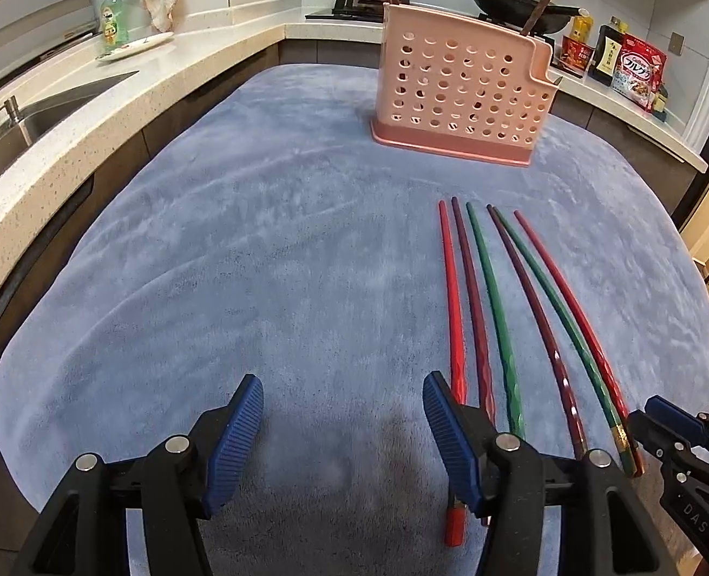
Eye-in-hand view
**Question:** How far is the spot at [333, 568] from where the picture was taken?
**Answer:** 10.9 cm

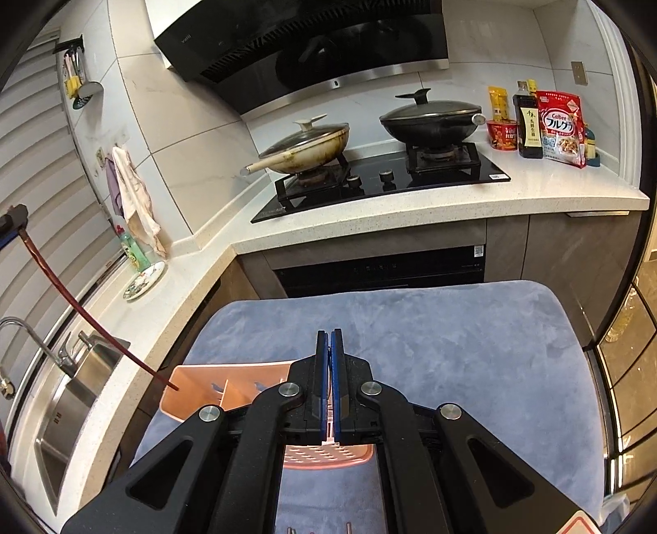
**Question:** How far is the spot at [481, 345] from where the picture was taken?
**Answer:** 29.3 cm

